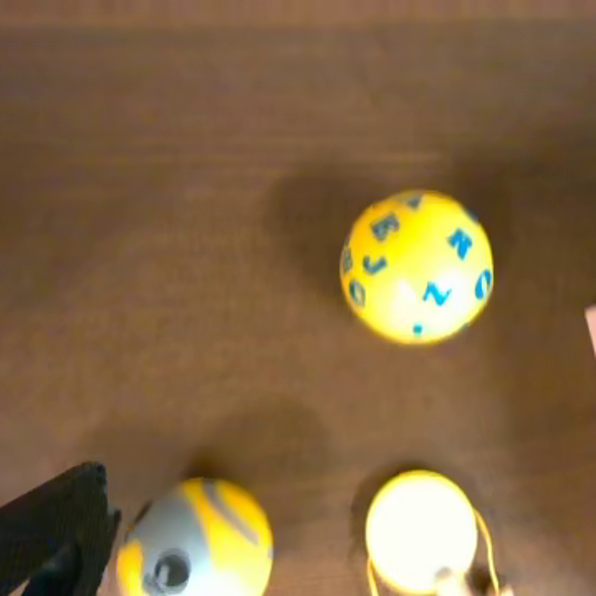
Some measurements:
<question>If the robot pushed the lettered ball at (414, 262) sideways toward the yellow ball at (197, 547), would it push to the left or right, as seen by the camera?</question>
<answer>left</answer>
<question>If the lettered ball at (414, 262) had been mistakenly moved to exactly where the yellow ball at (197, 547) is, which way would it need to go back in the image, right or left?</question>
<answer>right</answer>
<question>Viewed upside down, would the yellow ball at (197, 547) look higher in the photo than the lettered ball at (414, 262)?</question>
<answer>yes</answer>
